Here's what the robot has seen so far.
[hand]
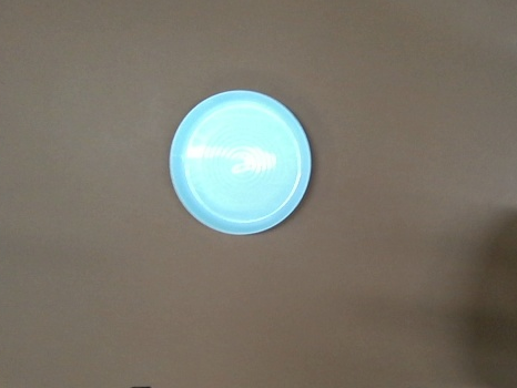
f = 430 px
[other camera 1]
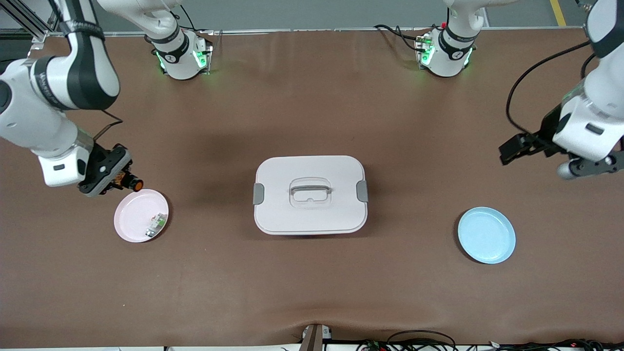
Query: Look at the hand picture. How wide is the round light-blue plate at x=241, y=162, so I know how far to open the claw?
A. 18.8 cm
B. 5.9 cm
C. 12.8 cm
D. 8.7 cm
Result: A. 18.8 cm
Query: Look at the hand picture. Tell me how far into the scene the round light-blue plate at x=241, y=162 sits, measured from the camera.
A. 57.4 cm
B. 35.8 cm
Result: A. 57.4 cm
